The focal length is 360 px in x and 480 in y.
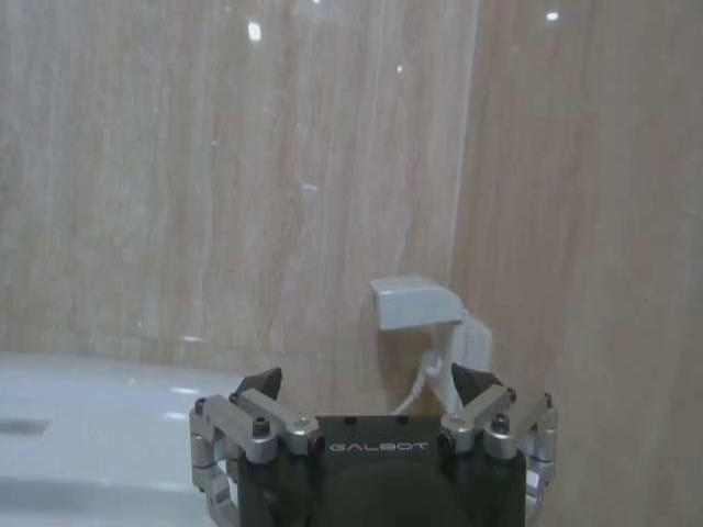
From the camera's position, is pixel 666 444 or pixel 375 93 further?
pixel 375 93

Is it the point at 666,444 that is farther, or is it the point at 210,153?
the point at 210,153

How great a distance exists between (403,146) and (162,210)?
368 millimetres

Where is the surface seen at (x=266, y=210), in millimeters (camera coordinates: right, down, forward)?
(-132, -66, 535)

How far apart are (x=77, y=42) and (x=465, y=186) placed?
23.22 inches

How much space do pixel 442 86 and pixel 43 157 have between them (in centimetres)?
59.0

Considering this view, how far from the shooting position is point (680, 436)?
0.260 metres

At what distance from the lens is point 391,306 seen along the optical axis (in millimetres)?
441

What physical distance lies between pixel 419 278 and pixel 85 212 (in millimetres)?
488

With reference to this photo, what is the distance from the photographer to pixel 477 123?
22.10 inches

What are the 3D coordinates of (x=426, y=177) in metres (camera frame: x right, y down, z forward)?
(0.112, -0.107, 0.558)

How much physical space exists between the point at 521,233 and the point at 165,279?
49.1 centimetres

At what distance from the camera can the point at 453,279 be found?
0.563 m

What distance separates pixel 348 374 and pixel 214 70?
1.295ft

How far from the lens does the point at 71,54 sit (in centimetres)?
50.5

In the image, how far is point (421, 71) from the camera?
0.559m

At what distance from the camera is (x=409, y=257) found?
0.554 metres

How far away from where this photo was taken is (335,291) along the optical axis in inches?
21.40

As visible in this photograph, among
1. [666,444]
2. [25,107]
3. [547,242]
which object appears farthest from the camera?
[25,107]

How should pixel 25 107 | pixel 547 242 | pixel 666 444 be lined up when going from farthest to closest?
1. pixel 25 107
2. pixel 547 242
3. pixel 666 444

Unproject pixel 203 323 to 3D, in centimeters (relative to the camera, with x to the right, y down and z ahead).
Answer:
(-22.4, 6.1, 52.8)

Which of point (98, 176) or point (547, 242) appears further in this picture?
point (98, 176)

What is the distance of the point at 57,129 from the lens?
1.654 ft
